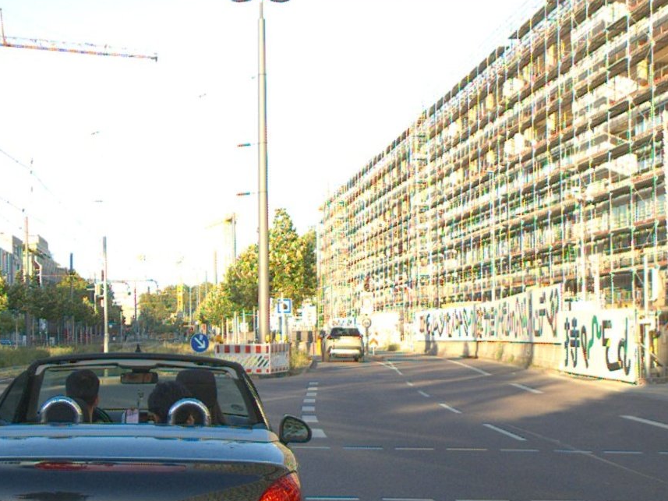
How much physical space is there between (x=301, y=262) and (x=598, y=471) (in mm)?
32623

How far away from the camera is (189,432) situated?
5586mm

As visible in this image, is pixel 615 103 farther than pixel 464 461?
Yes

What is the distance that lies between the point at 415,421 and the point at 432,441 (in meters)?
3.90

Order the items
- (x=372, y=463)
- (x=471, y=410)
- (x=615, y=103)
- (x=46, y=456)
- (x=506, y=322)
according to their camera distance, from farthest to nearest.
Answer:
(x=615, y=103), (x=506, y=322), (x=471, y=410), (x=372, y=463), (x=46, y=456)

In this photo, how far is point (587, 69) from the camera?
231 feet

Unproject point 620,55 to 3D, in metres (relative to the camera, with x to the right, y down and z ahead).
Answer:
(15.71, -10.17, 71.61)

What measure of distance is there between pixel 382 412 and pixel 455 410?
1793 mm

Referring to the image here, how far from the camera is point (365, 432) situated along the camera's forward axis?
19.4 metres

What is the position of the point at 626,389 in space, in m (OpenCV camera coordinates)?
(7.76, 3.54, 34.07)

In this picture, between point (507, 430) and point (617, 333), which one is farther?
point (617, 333)

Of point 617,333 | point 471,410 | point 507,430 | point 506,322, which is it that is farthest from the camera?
point 506,322

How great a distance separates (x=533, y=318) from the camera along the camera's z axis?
51591 millimetres

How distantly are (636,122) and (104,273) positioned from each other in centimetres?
3928

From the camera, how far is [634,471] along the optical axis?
14.4 meters

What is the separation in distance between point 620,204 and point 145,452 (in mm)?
67607

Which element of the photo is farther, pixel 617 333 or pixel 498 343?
pixel 498 343

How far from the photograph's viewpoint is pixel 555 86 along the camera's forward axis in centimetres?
8203

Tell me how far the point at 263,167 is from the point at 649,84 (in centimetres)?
3089

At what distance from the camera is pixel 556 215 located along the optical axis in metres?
80.9

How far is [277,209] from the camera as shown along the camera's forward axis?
47.6 metres

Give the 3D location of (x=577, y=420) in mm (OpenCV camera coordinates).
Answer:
(4277, 2869, 22525)

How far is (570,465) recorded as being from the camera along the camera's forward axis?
15.0 m
